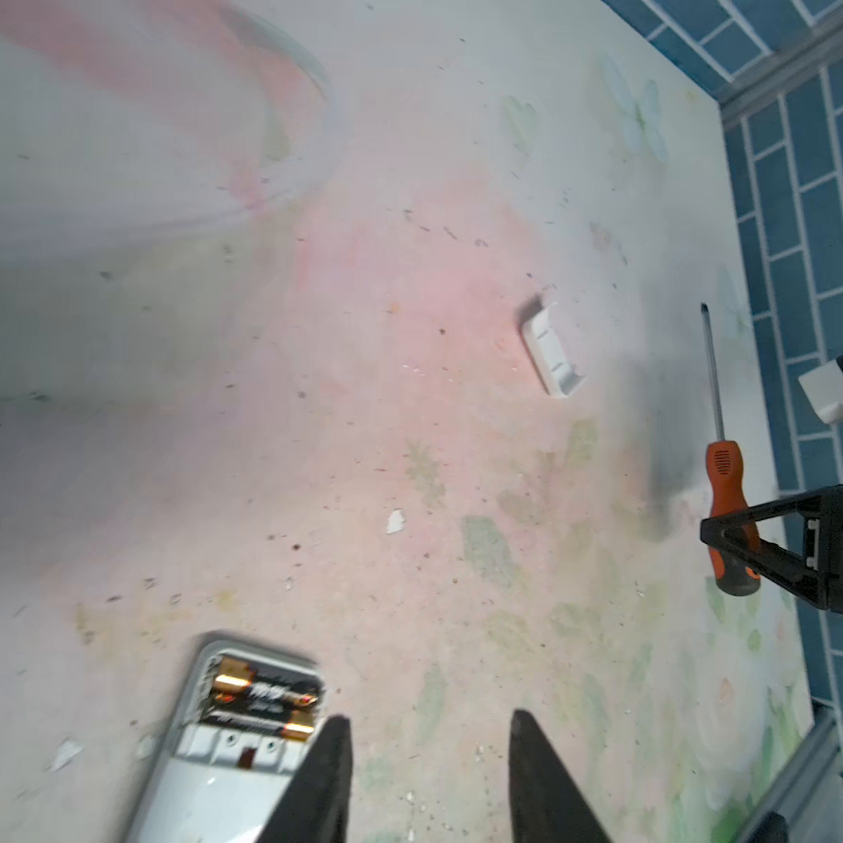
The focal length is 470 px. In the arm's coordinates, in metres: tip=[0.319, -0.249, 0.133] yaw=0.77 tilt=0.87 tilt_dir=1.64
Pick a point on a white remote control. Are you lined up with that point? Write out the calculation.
White remote control: at (214, 780)
Going straight down, the gripper lands at: (236, 640)
Gap right in the image ≈ -0.008 m
Gap up in the image ≈ -0.043 m
Image right, in the arm's axes = (cos(yaw), sin(yaw)) = (cos(0.77), sin(0.77)) = (0.718, 0.696)
Image up, in the arm's axes = (-sin(yaw), cos(yaw)) = (-0.696, 0.718)
Move = gap right * image right + gap up * image up = -0.008 * (0.718, 0.696) + (-0.043) * (-0.696, 0.718) = (0.024, -0.036) m
New position = tip + move = (0.319, -0.249) + (0.024, -0.036) = (0.343, -0.285) m
Length of the move = sqrt(0.024^2 + (-0.036)^2) = 0.043 m
Lined up (within 0.02 m)? 0.043 >= 0.02, so no
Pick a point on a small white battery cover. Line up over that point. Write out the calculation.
Small white battery cover: at (550, 350)
Going straight down, the gripper lands at: (236, 640)
Gap right in the image ≈ 0.199 m
Gap up in the image ≈ 0.157 m
Image right, in the arm's axes = (cos(yaw), sin(yaw)) = (cos(0.77), sin(0.77)) = (0.718, 0.696)
Image up, in the arm's axes = (-sin(yaw), cos(yaw)) = (-0.696, 0.718)
Move = gap right * image right + gap up * image up = 0.199 * (0.718, 0.696) + 0.157 * (-0.696, 0.718) = (0.034, 0.251) m
New position = tip + move = (0.319, -0.249) + (0.034, 0.251) = (0.353, 0.002) m
Length of the move = sqrt(0.034^2 + 0.251^2) = 0.253 m
Lined up before the move (within 0.02 m)? 0.253 >= 0.02, so no
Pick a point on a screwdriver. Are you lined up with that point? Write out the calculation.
Screwdriver: at (726, 475)
Going straight down, the gripper lands at: (236, 640)
Gap right in the image ≈ 0.368 m
Gap up in the image ≈ 0.083 m
Image right, in the arm's axes = (cos(yaw), sin(yaw)) = (cos(0.77), sin(0.77)) = (0.718, 0.696)
Image up, in the arm's axes = (-sin(yaw), cos(yaw)) = (-0.696, 0.718)
Move = gap right * image right + gap up * image up = 0.368 * (0.718, 0.696) + 0.083 * (-0.696, 0.718) = (0.206, 0.316) m
New position = tip + move = (0.319, -0.249) + (0.206, 0.316) = (0.525, 0.067) m
Length of the move = sqrt(0.206^2 + 0.316^2) = 0.377 m
Lined up (within 0.02 m)? 0.377 >= 0.02, so no
